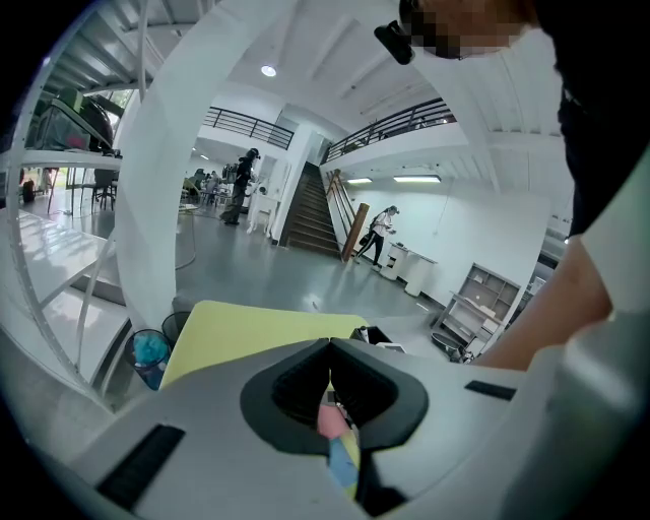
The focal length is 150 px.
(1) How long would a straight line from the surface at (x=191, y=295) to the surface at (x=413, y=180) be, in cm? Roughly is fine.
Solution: about 385 cm
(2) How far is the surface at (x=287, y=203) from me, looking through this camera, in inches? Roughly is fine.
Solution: about 93 in
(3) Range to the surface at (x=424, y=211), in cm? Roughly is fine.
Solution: about 296 cm
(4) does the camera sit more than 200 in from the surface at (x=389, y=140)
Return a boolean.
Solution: false
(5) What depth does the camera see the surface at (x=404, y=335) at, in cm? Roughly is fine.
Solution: about 175 cm
